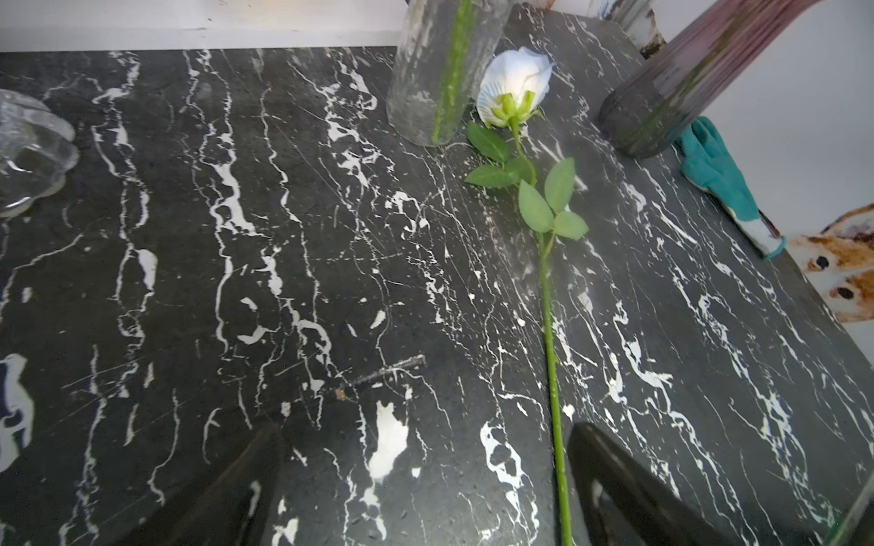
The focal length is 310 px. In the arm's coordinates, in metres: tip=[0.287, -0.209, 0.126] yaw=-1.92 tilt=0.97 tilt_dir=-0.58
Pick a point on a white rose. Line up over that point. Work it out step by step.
White rose: at (547, 303)
Spot straight below the gripper: (368, 433)
Offset right in the picture: about 0.150 m
Offset up in the picture: about 0.097 m
Picture right, in the arm's axes = (cos(yaw), sin(yaw)) = (cos(-1.92), sin(-1.92)) = (-0.342, -0.940)
Picture up, in the arm's axes = (-sin(yaw), cos(yaw)) = (0.940, -0.342)
Move = offset right * picture right + offset up * picture up = 0.150 * (-0.342, -0.940) + 0.097 * (0.940, -0.342) = (0.040, -0.174) m
Target = tip + move = (0.287, -0.209) + (0.040, -0.174) = (0.327, -0.383) m
Length of the move = sqrt(0.040^2 + (-0.174)^2) = 0.179 m
Already lined up (within 0.02 m)? 0.179 >= 0.02, so no
